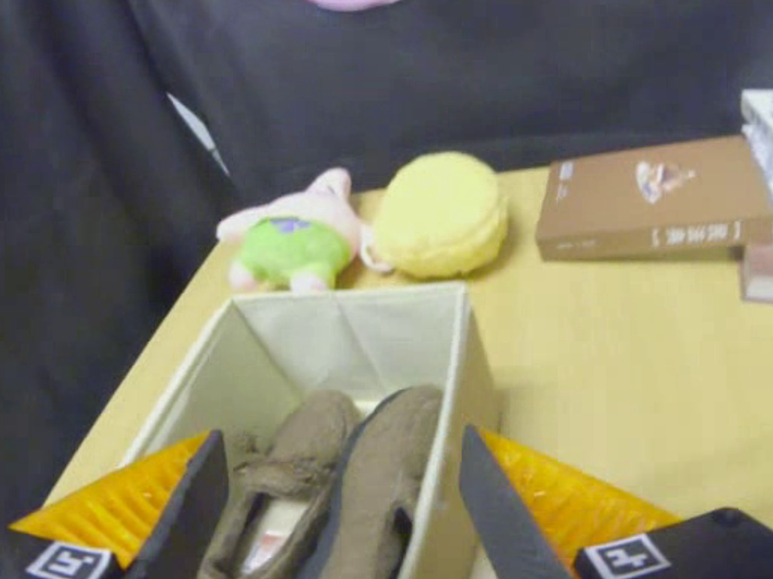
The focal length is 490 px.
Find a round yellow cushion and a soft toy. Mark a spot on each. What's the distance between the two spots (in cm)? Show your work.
Round yellow cushion: at (444, 208), depth ≈ 54.2 cm
Soft toy: at (298, 235), depth ≈ 61.0 cm
Offset in the image plane ≈ 17.3 cm
Depth offset = 61.0 − 54.2 = 6.8 cm
Total distance = √(offset in the image plane² + depth offset²) = √(17.3² + 6.8²) = 18.6 cm
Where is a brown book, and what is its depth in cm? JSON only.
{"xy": [651, 200], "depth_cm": 48.4}
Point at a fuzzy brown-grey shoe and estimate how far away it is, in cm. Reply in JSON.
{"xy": [291, 475], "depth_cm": 33.9}
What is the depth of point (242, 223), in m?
0.686
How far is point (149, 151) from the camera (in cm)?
90.3
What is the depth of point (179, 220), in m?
0.970
